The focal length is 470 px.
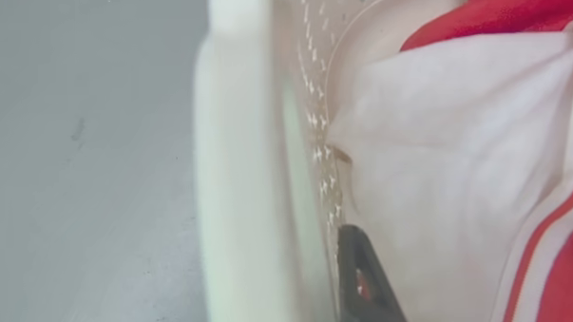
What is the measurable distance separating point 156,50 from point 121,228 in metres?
0.148

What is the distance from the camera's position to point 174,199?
15.38 inches

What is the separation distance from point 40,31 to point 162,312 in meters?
0.257

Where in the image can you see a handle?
[247, 169]

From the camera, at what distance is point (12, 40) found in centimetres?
42.3

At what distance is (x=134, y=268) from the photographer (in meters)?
0.387

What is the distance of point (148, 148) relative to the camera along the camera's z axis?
0.395 m

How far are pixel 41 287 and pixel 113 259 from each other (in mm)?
66

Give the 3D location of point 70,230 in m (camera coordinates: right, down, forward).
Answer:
(-0.176, 0.058, 0.397)

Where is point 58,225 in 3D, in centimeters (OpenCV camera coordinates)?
(-18.6, 5.4, 39.8)

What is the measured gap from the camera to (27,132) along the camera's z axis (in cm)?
41.1

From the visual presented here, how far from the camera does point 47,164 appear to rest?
405 mm

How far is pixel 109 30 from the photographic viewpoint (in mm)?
413

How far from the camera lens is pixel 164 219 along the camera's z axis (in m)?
0.390
